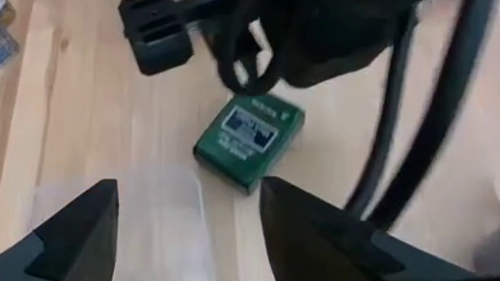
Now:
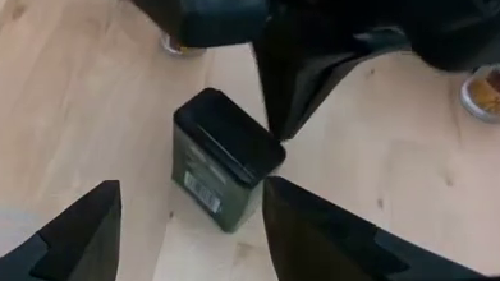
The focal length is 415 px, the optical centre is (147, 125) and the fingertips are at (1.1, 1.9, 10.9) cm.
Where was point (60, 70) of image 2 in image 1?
[112, 77]
